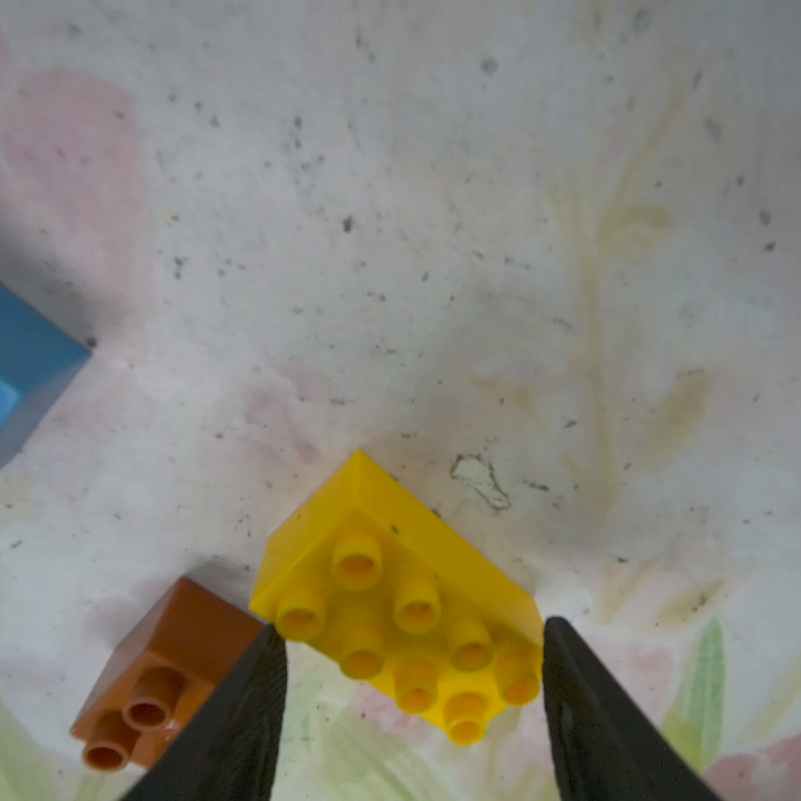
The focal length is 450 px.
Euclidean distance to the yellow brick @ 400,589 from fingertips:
1.6 cm
